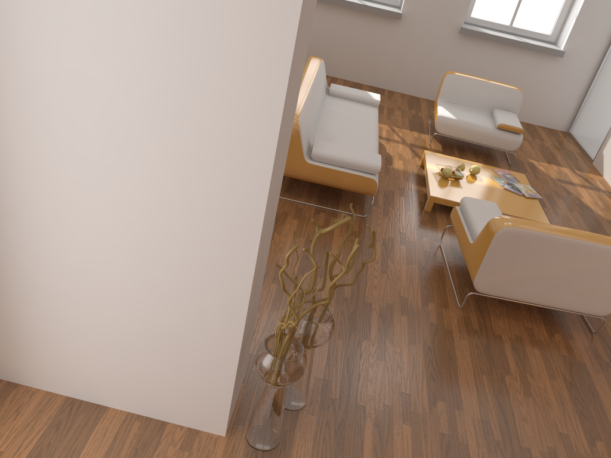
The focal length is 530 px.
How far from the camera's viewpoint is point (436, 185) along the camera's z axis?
451cm

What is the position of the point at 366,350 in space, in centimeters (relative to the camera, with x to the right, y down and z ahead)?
(33, 66, 285)

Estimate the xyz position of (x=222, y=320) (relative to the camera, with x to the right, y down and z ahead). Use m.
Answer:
(-0.30, 0.33, 1.92)

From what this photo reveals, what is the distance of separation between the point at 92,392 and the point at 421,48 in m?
6.16

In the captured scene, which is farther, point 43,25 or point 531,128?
point 531,128

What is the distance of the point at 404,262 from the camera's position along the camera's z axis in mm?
3671

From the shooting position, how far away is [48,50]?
4.93 feet

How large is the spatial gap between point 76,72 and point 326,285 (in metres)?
2.08

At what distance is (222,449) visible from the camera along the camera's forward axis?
7.18 feet

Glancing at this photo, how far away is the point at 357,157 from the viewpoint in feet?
13.1

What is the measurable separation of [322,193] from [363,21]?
362 centimetres

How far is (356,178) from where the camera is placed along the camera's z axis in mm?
3929

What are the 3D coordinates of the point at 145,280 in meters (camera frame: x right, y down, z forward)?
(-0.57, 0.18, 1.87)

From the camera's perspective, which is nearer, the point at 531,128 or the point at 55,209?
the point at 55,209

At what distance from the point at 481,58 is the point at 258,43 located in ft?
20.6

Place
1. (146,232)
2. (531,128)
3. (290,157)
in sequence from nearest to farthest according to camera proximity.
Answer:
(146,232) → (290,157) → (531,128)

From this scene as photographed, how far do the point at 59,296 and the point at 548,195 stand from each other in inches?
183

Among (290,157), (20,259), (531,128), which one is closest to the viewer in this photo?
(20,259)

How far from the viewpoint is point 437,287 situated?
3482mm

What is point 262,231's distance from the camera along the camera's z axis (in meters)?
1.73

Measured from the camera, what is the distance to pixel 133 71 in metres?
1.50

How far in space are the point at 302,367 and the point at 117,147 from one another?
40.1 inches

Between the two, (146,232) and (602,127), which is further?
(602,127)
